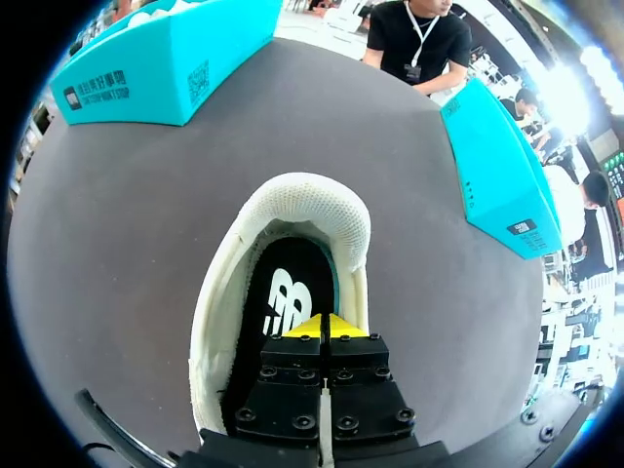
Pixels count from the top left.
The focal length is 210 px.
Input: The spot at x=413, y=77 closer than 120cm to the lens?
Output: Yes.
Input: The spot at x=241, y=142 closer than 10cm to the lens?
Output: No.
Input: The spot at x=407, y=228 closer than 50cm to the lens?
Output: Yes.
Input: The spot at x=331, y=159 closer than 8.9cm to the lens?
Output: No.
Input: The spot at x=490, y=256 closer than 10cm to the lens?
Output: No.
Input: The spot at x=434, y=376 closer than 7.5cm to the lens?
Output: No.
